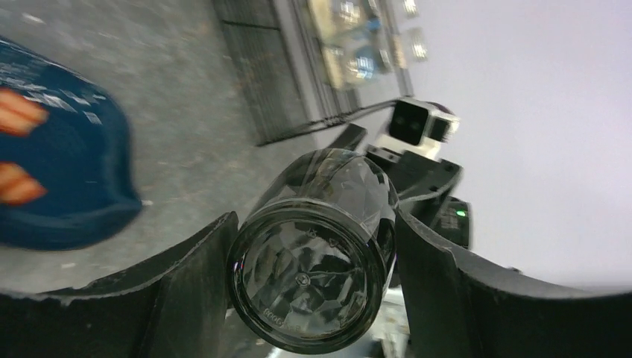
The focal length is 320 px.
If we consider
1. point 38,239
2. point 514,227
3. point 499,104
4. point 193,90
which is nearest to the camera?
point 38,239

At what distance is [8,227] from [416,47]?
568 millimetres

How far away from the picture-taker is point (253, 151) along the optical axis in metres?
0.559

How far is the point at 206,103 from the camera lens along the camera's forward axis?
0.479 meters

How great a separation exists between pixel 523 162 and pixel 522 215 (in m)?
0.115

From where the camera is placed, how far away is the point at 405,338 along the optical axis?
1012 mm

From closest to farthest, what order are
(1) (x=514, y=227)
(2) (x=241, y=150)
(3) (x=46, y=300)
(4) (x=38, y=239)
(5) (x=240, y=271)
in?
(3) (x=46, y=300) < (5) (x=240, y=271) < (4) (x=38, y=239) < (2) (x=241, y=150) < (1) (x=514, y=227)

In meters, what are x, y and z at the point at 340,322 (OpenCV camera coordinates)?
(0.007, 0.052, 0.117)

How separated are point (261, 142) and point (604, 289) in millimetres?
762

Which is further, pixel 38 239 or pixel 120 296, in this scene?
pixel 38 239

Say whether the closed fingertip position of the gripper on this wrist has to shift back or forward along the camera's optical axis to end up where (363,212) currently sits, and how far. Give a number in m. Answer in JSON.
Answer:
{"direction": "back", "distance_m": 0.022}

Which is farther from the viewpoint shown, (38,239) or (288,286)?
(38,239)

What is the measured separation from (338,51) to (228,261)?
461 mm

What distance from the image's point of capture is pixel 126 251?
0.342 meters

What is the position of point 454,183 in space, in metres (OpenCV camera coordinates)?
(0.118, 0.004, 0.284)

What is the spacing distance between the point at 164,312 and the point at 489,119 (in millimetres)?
715

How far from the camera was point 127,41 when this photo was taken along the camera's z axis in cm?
38.1

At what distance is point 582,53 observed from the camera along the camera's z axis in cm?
56.6

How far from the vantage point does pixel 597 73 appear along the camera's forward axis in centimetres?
56.5

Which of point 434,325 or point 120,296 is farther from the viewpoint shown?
point 434,325

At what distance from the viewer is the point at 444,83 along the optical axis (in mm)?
674

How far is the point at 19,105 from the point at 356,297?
12.58 inches

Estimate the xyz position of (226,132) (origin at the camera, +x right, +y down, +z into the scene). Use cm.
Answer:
(-14.9, -7.4, 50.6)

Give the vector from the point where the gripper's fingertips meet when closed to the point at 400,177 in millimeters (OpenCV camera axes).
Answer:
(76, -21, 148)

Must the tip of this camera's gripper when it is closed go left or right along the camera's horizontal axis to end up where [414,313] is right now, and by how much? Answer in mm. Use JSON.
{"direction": "right", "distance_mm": 36}

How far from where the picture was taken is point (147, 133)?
15.15 inches

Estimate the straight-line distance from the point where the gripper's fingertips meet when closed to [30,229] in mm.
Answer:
253
